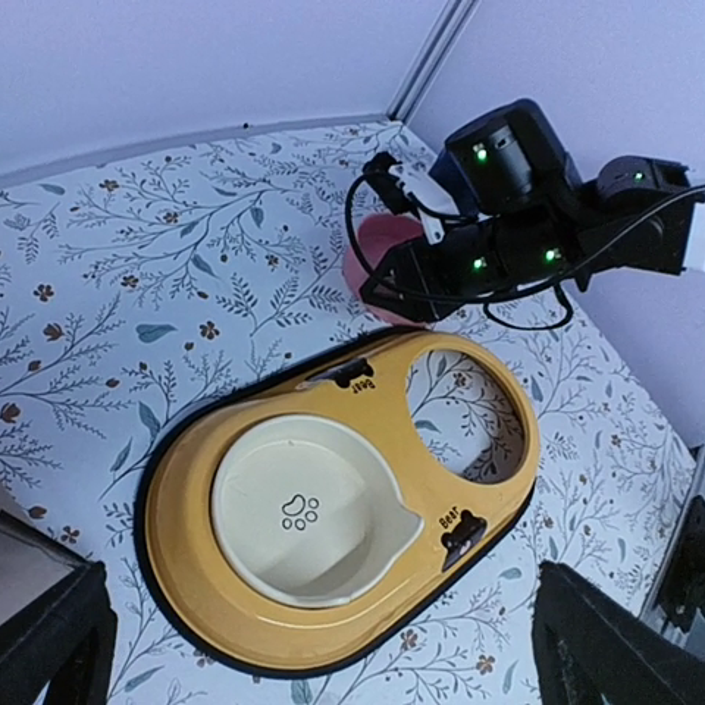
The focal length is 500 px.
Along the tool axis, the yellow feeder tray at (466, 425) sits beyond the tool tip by 31 cm.
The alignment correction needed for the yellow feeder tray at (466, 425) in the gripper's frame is 13 cm to the right and 17 cm down.
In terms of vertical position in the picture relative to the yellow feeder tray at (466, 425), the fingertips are further down.
